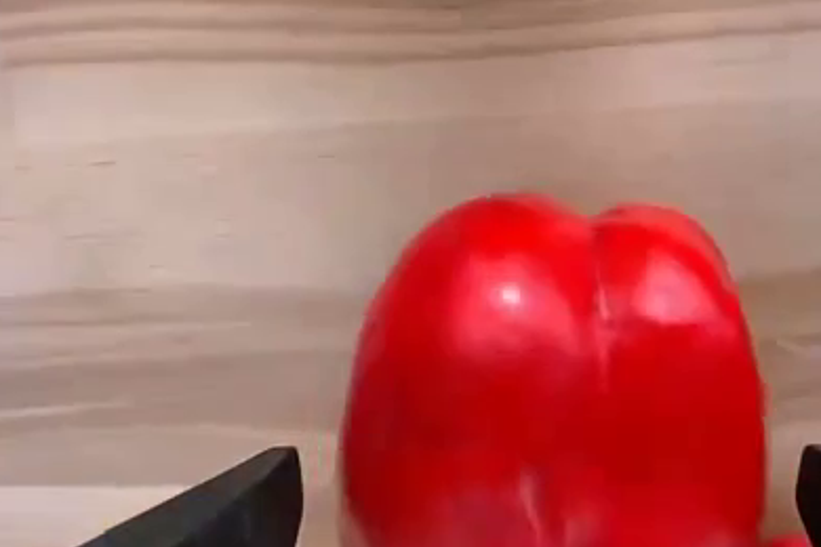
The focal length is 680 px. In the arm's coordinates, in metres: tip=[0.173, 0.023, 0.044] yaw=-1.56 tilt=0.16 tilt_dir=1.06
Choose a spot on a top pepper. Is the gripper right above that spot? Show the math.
Top pepper: pixel (548, 442)
Spot straight below the gripper: (564, 475)
Gap right in the image ≈ -0.003 m
Gap up in the image ≈ 0.006 m
Image right, in the arm's axes = (cos(yaw), sin(yaw)) = (cos(-1.56), sin(-1.56)) = (0.011, -1.000)
Image up, in the arm's axes = (-sin(yaw), cos(yaw)) = (1.000, 0.011)
Move = gap right × image right + gap up × image up = -0.003 × (0.011, -1.000) + 0.006 × (1.000, 0.011) = (0.006, 0.003) m
Target = tip + move = (0.173, 0.023) + (0.006, 0.003) = (0.179, 0.026) m
Length of the move = √(0.006² + 0.003²) = 0.007 m
Lined up (within 0.02 m)? 0.007 < 0.02, so yes
